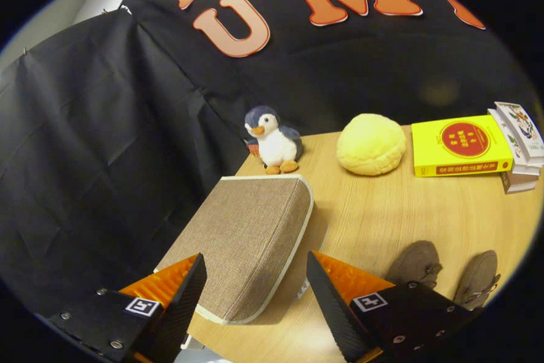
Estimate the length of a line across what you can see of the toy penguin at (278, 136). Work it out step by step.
Actual span ≈ 12.1 cm
Endpoints: (258, 146), (295, 129)
Apparent span = √((295 − 258)² + (146 − 129)²) = 41 px
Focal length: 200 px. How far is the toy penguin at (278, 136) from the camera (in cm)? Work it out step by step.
Depth = focal length × actual span ÷ apparent span = 200 × 12.1 ÷ 41 = 59.0 cm
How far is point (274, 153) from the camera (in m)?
0.581
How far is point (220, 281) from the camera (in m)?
0.227
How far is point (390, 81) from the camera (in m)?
0.445
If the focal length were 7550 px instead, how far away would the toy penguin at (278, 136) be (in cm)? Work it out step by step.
Depth = focal length × actual span ÷ apparent span = 7550 × 12.1 ÷ 41 = 2228.2 cm
